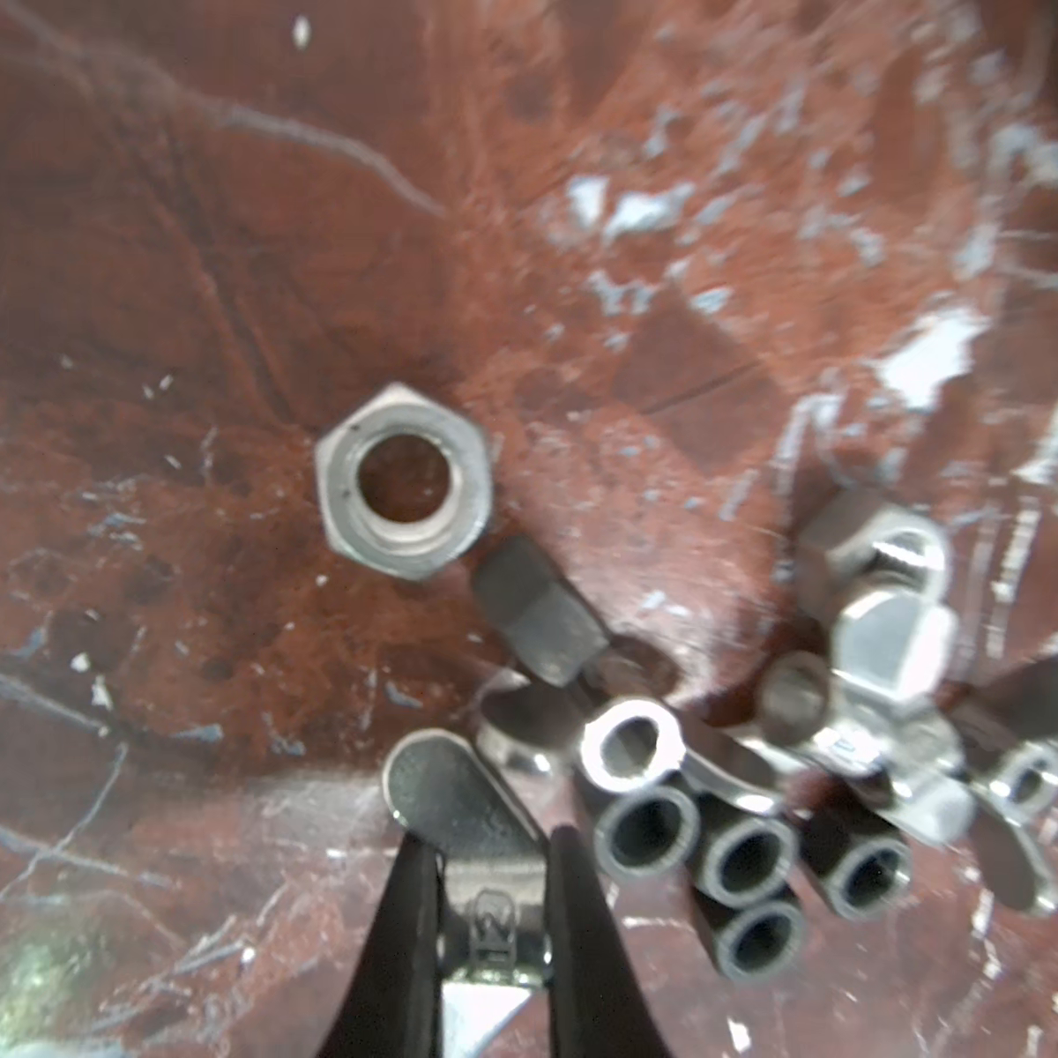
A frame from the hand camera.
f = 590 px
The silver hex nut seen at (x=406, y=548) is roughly 1 inch across.
